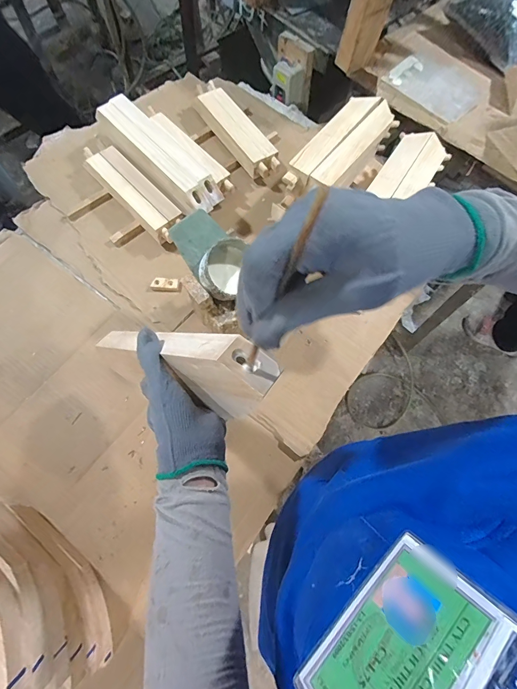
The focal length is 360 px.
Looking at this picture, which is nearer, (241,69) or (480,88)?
(480,88)

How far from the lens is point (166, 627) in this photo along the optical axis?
0.842 feet

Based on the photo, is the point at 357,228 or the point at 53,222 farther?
the point at 53,222

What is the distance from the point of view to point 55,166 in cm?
78.2

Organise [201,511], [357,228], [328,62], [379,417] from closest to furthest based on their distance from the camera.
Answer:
[357,228] < [201,511] < [328,62] < [379,417]

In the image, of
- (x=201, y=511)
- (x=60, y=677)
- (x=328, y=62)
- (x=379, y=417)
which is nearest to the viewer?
(x=201, y=511)

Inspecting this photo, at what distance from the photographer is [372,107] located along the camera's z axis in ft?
2.433

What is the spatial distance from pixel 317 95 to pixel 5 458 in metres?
1.171

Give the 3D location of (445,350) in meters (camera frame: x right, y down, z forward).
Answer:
(0.758, 0.023, 1.453)

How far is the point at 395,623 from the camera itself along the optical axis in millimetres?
177

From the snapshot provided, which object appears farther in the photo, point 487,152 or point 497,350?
point 497,350

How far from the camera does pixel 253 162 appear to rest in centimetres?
75.0

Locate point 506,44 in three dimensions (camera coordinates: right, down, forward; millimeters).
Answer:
(541, -654, 781)

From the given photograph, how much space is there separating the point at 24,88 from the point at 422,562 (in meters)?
1.553

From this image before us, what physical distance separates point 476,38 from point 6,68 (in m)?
1.291

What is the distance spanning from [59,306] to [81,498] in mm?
352

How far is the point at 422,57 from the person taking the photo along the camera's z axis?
82.0 cm

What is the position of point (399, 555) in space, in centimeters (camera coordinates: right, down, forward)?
(7.9, 11.9, 20.1)

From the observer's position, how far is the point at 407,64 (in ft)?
2.623

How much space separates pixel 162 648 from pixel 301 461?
0.362 m

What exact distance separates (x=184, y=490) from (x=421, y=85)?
94.2cm

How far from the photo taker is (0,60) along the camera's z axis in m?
1.063

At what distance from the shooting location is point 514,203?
20.6 cm
